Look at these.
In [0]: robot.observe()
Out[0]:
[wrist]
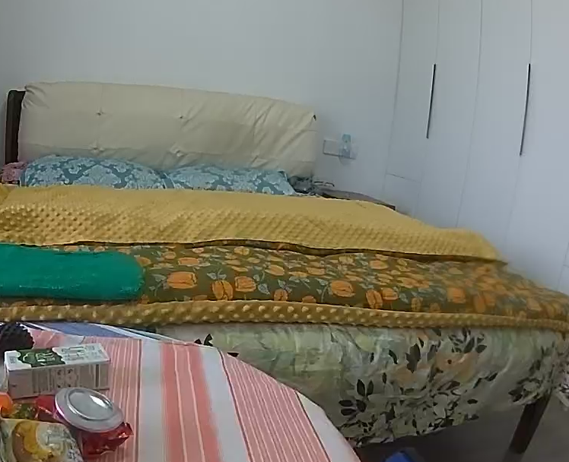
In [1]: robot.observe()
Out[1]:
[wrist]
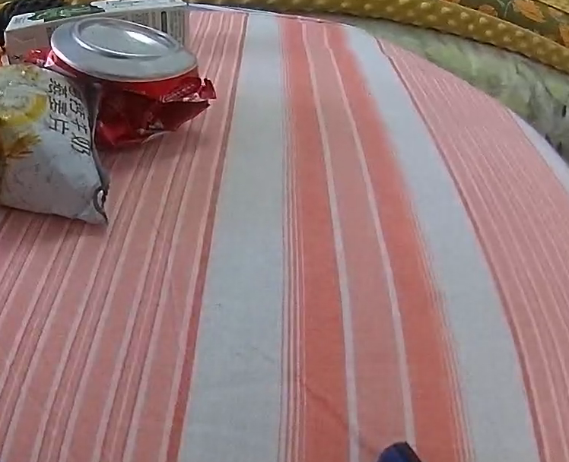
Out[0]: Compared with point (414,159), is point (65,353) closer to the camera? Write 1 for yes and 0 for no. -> 1
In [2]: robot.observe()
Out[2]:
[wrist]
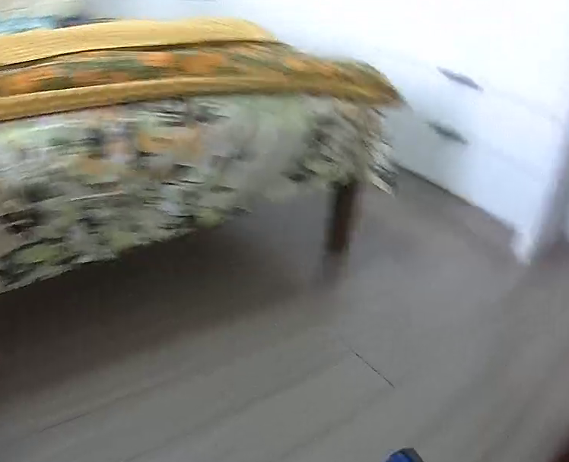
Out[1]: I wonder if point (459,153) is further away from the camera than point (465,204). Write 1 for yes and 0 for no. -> 1
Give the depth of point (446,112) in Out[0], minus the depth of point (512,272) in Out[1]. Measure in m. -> 2.5 meters.
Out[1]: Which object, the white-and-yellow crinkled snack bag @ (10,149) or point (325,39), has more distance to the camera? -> Point (325,39).
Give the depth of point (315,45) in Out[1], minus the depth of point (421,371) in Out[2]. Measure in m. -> -0.6 meters.
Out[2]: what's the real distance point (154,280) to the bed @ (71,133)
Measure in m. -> 0.5 meters.
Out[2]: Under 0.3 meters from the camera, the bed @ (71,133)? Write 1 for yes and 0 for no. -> 0
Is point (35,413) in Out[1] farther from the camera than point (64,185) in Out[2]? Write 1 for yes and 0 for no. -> 0
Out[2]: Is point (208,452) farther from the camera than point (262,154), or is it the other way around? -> Point (262,154).
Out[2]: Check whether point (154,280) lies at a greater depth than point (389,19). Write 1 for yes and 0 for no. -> 0
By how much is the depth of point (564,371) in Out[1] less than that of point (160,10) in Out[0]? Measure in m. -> 2.3 meters.
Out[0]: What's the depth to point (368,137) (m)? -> 3.1 meters.
